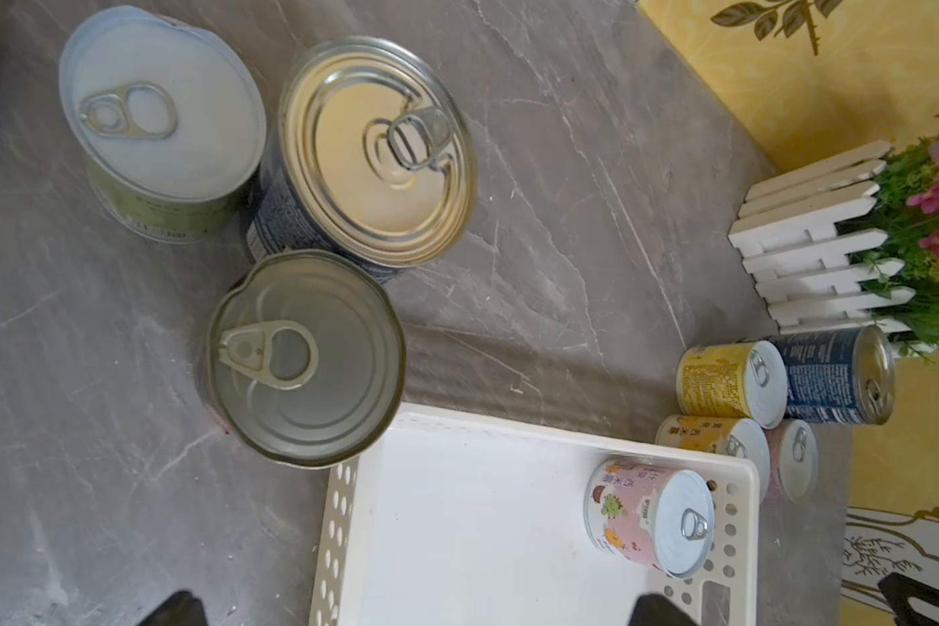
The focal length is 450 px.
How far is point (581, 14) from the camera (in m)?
0.41
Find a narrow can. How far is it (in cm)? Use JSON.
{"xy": [364, 190], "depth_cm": 17.5}
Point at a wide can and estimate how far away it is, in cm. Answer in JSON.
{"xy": [160, 96], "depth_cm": 18.4}
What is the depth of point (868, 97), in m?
0.50
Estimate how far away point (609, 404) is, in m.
0.40
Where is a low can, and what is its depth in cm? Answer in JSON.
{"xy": [648, 506], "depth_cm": 32.5}
